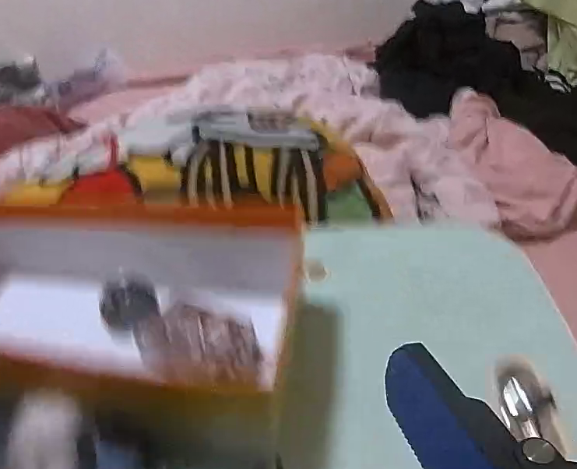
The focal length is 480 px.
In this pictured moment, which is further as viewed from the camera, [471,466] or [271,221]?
[271,221]

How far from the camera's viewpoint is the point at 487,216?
24.40 inches

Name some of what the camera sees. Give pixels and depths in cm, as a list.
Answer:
- box [109,375]: 17.2 cm

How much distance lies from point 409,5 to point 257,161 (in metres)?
1.22

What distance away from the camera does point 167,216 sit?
282mm

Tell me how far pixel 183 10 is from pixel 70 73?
1.495 feet

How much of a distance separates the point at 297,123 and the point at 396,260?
17.1cm

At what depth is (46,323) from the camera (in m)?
0.28

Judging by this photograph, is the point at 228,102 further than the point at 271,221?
Yes

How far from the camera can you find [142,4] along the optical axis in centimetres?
133.0

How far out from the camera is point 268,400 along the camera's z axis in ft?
0.57

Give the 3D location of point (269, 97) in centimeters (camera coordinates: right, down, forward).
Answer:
(-3.0, -25.4, 86.4)

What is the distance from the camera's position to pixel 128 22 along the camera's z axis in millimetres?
1359

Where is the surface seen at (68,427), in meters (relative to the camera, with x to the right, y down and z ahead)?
(-0.090, 0.085, 0.176)

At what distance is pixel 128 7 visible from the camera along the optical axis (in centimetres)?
133.1

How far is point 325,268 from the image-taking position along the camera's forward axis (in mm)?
340

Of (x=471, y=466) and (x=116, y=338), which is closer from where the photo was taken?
(x=471, y=466)

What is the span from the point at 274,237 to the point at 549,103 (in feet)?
2.98
